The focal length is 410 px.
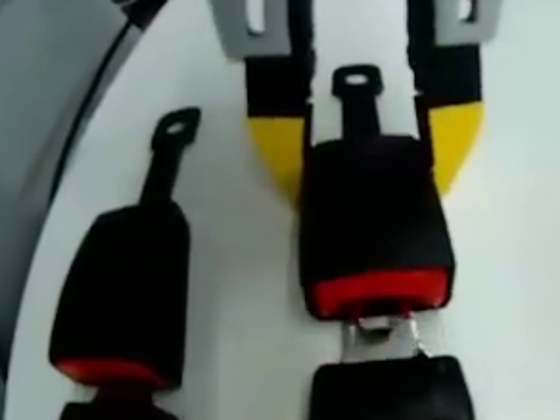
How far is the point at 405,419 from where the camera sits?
0.324ft

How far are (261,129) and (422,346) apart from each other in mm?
98

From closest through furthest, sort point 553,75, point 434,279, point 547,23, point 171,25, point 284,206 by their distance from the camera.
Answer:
1. point 434,279
2. point 284,206
3. point 553,75
4. point 547,23
5. point 171,25

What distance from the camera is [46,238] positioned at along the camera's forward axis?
208 millimetres

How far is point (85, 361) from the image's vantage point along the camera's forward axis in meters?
0.125

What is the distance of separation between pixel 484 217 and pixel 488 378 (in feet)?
0.231

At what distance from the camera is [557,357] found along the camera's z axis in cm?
11.6

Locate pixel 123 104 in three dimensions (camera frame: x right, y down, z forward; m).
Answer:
(-0.113, -0.075, 0.266)

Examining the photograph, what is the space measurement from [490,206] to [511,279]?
1.44 inches

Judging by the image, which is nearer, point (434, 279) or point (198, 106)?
point (434, 279)

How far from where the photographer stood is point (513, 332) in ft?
0.415

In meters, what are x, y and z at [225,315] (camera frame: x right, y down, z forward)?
(-0.023, 0.041, 0.157)

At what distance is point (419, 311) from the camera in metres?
0.133

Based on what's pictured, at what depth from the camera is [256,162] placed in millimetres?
202

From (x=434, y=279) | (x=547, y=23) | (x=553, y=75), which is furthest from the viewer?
(x=547, y=23)

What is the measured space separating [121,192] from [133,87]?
10.5 cm

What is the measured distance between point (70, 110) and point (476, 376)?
11.92 inches

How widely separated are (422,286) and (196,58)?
23.6 centimetres

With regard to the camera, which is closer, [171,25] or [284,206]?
[284,206]

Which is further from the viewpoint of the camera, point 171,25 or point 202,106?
point 171,25

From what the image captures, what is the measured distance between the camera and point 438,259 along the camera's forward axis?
0.118 m

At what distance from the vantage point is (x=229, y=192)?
0.194 meters

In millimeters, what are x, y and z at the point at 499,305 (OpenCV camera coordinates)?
(82, 36, 134)
